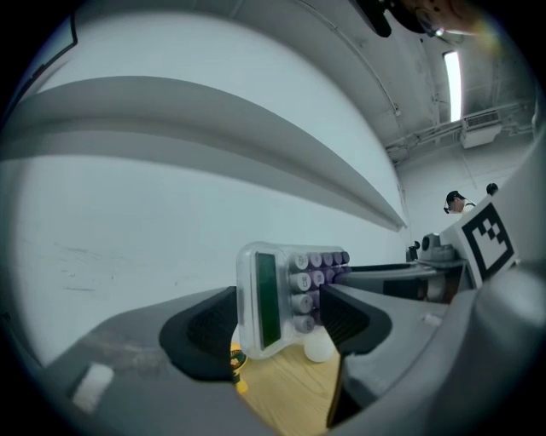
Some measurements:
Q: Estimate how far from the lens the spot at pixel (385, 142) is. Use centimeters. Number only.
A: 178.4
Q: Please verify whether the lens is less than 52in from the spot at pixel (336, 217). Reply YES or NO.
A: YES
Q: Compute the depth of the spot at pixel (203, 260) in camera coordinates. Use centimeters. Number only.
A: 29.3
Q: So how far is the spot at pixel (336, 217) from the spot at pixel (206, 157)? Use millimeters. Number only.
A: 628
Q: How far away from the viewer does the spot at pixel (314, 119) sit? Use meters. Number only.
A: 0.397
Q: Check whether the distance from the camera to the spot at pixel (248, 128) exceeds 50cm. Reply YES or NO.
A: NO
